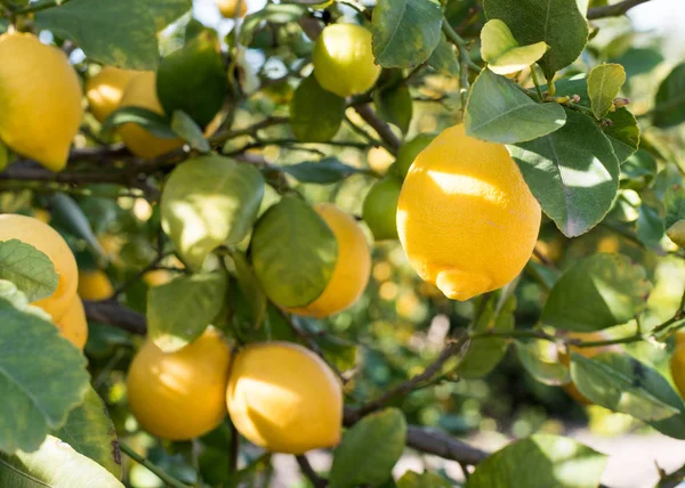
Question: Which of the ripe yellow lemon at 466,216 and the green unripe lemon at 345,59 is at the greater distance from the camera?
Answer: the green unripe lemon

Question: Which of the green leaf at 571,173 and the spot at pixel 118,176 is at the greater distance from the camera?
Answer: the spot at pixel 118,176

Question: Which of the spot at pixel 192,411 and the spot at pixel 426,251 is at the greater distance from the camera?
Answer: the spot at pixel 192,411

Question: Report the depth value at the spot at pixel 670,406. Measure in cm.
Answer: 80.5 centimeters

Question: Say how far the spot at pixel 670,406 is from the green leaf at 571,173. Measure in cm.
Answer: 28.1 centimeters

